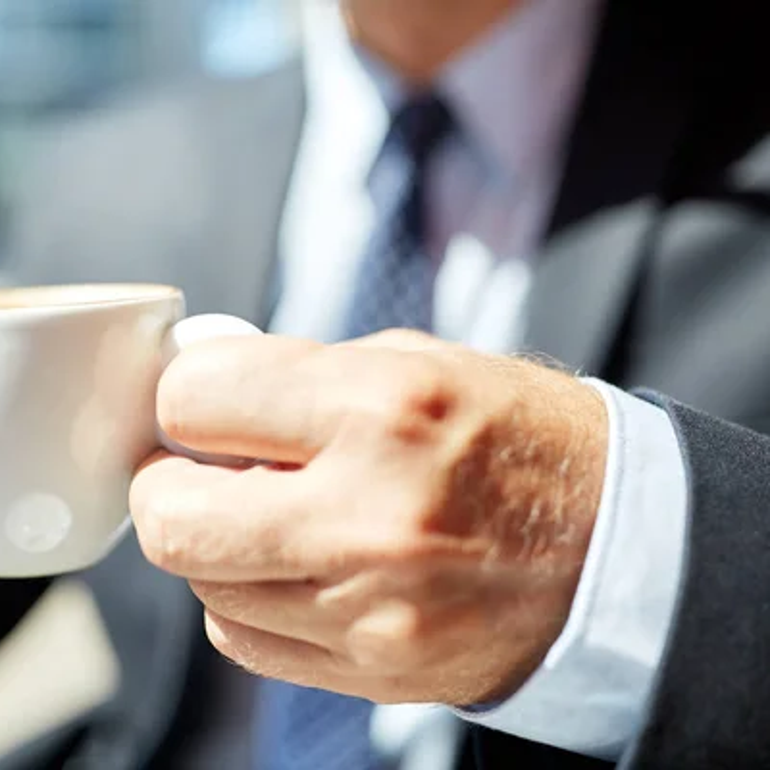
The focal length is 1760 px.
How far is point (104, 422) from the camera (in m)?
0.458
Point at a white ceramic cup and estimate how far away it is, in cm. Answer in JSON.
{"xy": [24, 412], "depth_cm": 45.3}
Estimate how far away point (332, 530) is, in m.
0.406
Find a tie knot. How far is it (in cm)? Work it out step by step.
Pixel: (422, 126)
Opposite edges: (410, 158), (434, 93)
Size in pixels = √((434 - 410)² + (158 - 93)²) = 69 px
Physical size ≈ 3.0 cm
Depth = focal length × physical size / size in pixels = 1760 × 3.0 / 69 = 76.5 cm
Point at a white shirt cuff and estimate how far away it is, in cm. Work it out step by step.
Pixel: (611, 595)
Opposite edges: (568, 749), (665, 414)
Size in pixels = √((665 - 568)² + (749 - 414)²) = 349 px
Physical size ≈ 8.5 cm
Depth = focal length × physical size / size in pixels = 1760 × 8.5 / 349 = 42.9 cm
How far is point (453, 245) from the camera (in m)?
0.751
